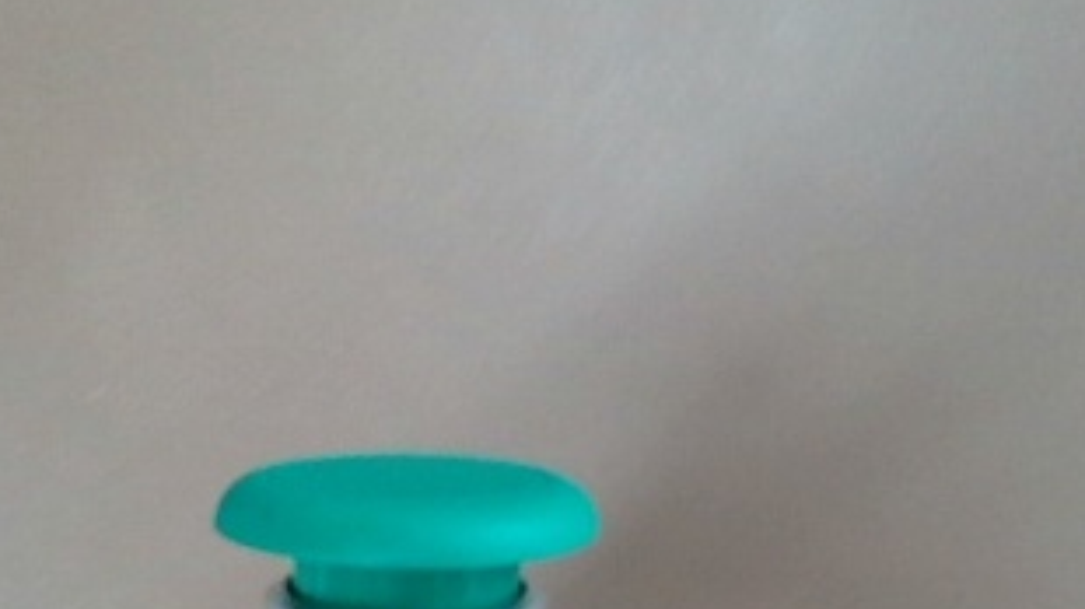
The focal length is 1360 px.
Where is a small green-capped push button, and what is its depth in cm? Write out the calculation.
Position in the image: (400, 540)
Opposite edges: (232, 542), (593, 542)
Apparent span = 593 - 232 = 361 px
True span ≈ 3.6 cm
Distance = focal length × true span / apparent span = 1360 × 3.6 / 361 = 13.6 cm
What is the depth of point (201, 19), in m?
0.438
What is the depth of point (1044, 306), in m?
0.423
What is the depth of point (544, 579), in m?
0.463
